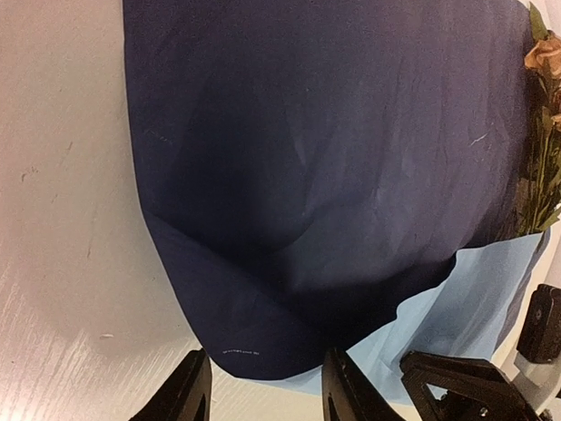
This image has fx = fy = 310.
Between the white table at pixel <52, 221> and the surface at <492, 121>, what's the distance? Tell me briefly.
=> Just about 27.0 centimeters.
